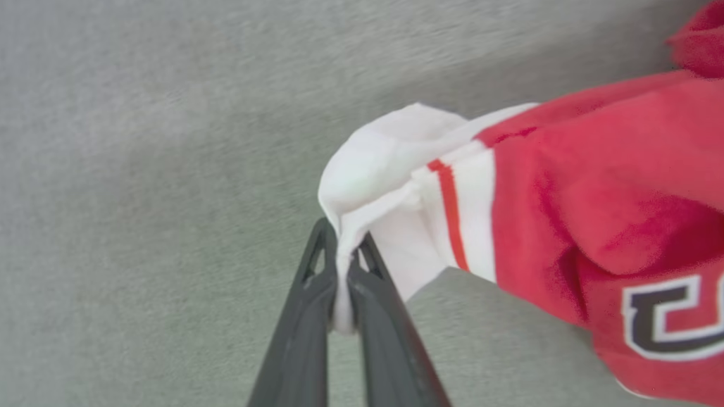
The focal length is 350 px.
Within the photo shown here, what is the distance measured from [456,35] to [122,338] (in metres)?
0.224

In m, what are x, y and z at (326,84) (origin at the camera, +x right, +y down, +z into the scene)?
(-0.017, -0.058, 0.161)

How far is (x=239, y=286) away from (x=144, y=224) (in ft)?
0.194

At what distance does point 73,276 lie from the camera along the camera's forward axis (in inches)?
6.91

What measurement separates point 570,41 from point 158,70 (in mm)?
202

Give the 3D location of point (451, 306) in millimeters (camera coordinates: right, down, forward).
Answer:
(40, 46, 162)

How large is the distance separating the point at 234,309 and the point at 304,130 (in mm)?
93

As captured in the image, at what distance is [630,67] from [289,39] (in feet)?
0.518

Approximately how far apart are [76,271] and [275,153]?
126mm

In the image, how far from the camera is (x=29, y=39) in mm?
179

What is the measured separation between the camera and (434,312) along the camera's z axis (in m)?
0.163

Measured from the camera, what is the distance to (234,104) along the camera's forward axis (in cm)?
16.4

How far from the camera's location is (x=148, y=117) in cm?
16.9

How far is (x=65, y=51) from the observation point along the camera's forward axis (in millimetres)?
175

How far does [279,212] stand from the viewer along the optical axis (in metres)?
0.164

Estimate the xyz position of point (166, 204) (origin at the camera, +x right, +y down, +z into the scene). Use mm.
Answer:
(-98, 1, 169)

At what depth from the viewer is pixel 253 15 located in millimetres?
164

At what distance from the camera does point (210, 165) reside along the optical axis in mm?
166
